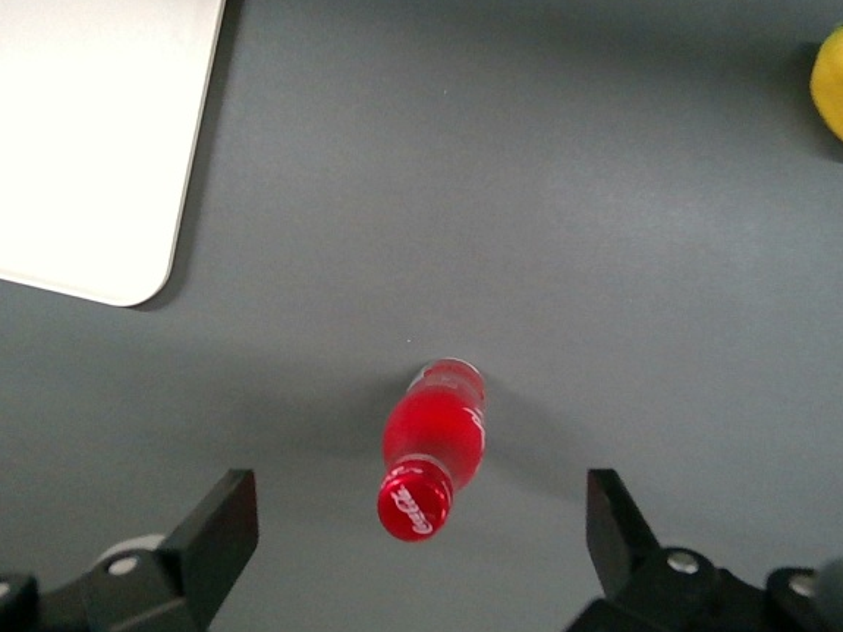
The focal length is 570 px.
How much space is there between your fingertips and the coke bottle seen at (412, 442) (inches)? approximately 3.8 inches
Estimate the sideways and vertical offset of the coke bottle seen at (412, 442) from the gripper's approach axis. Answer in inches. left by 0.3 inches, down by 1.1 inches
